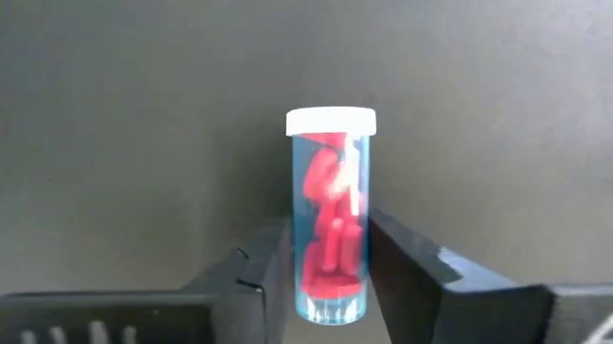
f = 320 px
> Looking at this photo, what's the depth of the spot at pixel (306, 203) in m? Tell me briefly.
Approximately 0.092 metres.
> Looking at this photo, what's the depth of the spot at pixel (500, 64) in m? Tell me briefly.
Approximately 0.117 metres.
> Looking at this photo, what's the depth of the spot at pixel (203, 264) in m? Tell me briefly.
Approximately 0.109 metres.
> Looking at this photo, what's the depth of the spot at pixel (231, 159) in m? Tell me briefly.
Approximately 0.109 metres.
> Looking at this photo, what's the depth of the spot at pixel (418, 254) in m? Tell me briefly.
Approximately 0.071 metres.
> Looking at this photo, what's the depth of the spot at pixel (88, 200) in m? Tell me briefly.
Approximately 0.106 metres.
